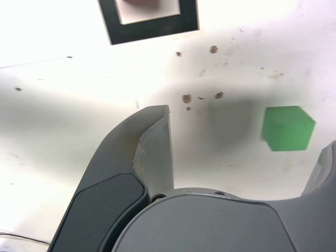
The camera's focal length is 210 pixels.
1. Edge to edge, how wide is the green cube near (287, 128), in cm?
about 5.8 centimeters
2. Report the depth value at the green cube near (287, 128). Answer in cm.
about 22.6 centimeters
